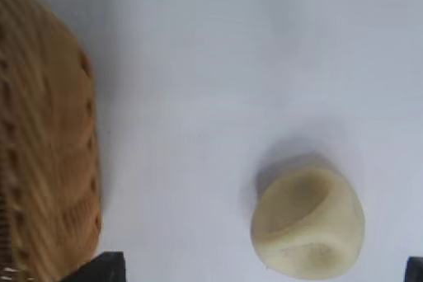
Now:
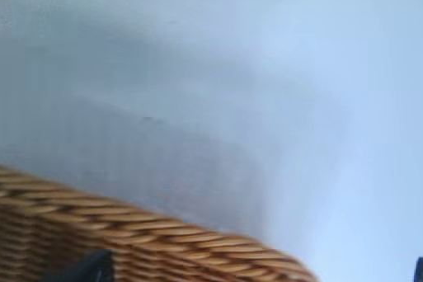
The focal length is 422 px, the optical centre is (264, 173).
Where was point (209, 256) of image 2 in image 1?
out of view
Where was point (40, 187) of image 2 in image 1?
out of view
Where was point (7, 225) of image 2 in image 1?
out of view
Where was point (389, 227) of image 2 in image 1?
out of view
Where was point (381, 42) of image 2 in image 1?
out of view
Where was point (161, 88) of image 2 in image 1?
out of view
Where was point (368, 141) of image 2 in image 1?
out of view
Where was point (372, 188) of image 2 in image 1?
out of view
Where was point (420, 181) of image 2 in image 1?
out of view
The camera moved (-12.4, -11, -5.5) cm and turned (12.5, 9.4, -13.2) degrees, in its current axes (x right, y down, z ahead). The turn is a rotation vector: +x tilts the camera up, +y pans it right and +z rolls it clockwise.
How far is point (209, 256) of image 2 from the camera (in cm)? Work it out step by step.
Same point in image 1: out of view, so can't triangulate
Depth by eye ≈ 20.0 cm
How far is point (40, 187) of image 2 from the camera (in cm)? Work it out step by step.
Same point in image 1: out of view, so can't triangulate
Depth by eye ≈ 20.0 cm
